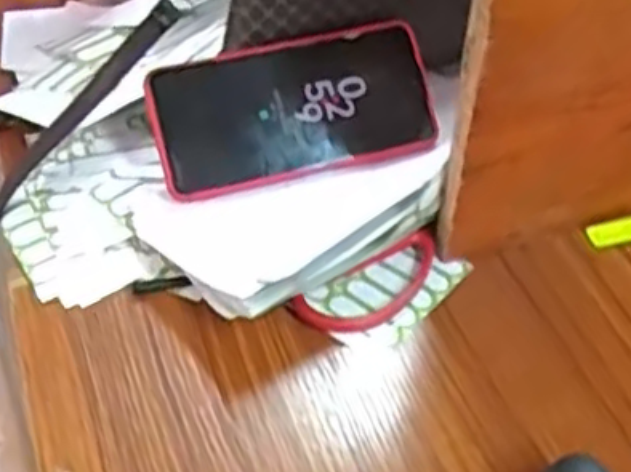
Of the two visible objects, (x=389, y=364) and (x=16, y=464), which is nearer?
(x=389, y=364)

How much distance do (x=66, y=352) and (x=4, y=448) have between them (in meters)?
0.21

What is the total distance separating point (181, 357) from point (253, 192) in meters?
0.11

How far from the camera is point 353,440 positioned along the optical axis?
1.465ft

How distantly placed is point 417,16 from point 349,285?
17.9 centimetres

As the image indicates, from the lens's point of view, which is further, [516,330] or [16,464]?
[16,464]

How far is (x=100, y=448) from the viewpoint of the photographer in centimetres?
43.4

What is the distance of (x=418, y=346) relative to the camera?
49.0 centimetres

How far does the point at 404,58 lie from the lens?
1.826 ft

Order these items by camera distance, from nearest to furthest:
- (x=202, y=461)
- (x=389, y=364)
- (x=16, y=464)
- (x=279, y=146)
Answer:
(x=202, y=461) < (x=389, y=364) < (x=279, y=146) < (x=16, y=464)

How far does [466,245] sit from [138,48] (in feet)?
0.72

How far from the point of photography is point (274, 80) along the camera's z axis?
0.54 metres

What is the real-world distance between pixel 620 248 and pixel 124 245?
287 millimetres

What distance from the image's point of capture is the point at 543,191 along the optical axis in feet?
1.72

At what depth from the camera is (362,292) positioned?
0.52m

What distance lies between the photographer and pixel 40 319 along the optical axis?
0.49 m

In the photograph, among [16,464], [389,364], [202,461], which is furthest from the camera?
[16,464]

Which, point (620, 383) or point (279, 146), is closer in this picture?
point (620, 383)

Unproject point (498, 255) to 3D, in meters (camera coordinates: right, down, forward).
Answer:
(0.104, 0.011, 0.530)

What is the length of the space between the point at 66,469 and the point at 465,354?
0.687 feet

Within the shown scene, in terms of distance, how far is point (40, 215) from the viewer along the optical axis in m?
0.53

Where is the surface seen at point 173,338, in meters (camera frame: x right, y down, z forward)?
(-0.074, 0.054, 0.484)

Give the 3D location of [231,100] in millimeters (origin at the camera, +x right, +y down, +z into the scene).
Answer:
(-49, -79, 533)
